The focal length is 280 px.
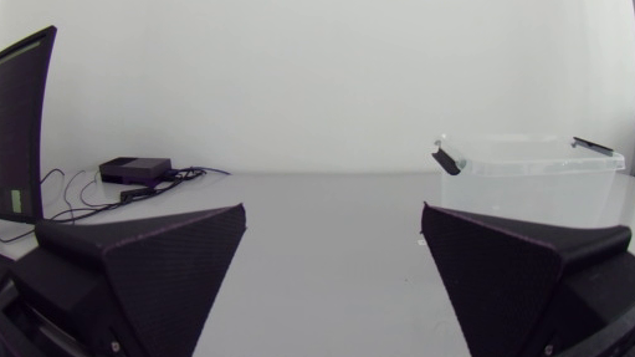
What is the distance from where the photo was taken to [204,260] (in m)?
0.077

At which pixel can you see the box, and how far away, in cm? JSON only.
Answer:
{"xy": [134, 169], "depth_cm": 69.6}

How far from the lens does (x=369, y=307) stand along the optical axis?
31.3 centimetres

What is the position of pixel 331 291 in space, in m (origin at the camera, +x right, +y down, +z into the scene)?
(0.016, 0.148, 0.346)

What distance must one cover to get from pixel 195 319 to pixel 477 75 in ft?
2.841

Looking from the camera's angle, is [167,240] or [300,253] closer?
[167,240]

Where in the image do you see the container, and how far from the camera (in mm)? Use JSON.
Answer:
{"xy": [531, 169], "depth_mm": 241}

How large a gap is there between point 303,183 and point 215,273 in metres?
0.661

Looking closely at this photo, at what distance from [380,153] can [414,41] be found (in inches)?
13.12

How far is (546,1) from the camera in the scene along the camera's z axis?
572 mm

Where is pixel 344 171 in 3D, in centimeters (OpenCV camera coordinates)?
(7.9, -2.1, 81.0)

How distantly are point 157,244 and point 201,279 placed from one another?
0.074 ft

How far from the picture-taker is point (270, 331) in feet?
0.918

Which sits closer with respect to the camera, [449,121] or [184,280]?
[184,280]

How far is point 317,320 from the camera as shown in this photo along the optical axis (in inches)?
11.74

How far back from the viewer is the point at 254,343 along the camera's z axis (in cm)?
26.1

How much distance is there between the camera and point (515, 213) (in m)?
0.272

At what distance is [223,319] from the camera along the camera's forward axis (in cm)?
29.3

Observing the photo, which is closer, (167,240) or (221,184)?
(167,240)
